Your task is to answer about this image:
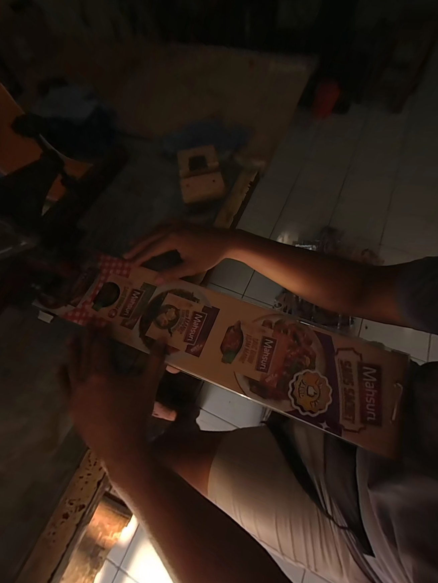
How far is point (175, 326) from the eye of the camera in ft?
1.23

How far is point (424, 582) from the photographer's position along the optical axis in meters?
0.20

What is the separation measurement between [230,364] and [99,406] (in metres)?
0.17

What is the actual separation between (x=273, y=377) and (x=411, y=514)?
6.96 inches

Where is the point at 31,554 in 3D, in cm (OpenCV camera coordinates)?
(-20.6, 28.9, 27.6)

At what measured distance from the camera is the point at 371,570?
0.36m

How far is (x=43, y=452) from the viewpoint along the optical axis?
0.32m

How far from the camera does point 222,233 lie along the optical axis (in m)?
0.42

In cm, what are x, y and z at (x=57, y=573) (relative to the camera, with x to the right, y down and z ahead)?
(-17.7, 30.8, 27.5)

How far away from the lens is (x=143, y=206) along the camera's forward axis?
49.9cm

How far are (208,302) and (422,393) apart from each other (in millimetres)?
286

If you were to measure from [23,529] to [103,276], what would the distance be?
328mm

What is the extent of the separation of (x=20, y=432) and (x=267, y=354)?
341mm

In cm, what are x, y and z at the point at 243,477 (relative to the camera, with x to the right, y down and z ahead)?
(4.8, 36.1, 48.6)

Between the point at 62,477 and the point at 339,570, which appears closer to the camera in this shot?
the point at 62,477

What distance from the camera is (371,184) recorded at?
1.49 m

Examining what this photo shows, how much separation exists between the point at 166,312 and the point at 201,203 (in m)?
0.23

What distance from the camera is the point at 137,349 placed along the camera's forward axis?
364mm

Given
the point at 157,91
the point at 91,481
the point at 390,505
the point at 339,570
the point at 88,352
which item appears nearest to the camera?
the point at 390,505

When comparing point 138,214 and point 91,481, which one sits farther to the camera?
point 138,214

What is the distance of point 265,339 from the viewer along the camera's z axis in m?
0.36

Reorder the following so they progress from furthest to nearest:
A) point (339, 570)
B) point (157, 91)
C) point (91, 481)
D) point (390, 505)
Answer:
1. point (157, 91)
2. point (339, 570)
3. point (91, 481)
4. point (390, 505)

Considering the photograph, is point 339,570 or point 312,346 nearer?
point 312,346
